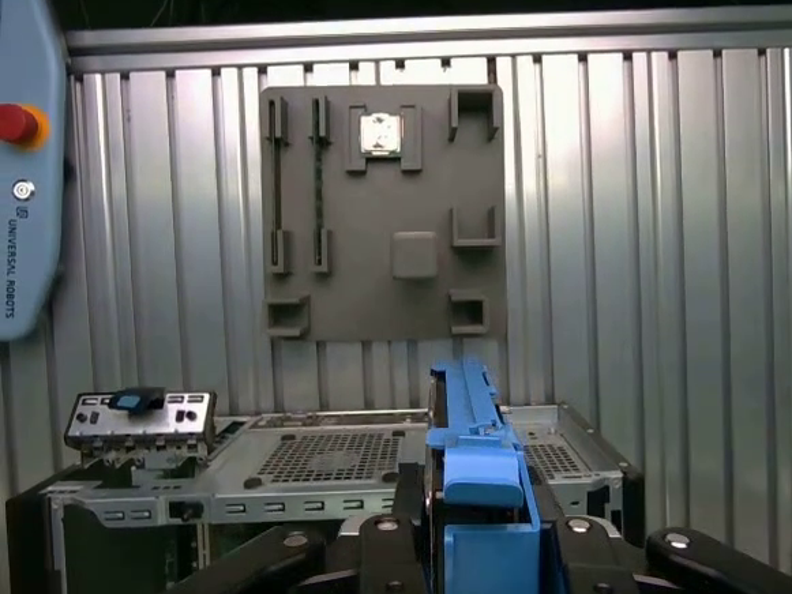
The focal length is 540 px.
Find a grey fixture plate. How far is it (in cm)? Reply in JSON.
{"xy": [381, 207], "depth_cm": 45.7}
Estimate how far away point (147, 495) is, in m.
0.302
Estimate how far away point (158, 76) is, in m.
0.459
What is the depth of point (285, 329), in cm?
42.7
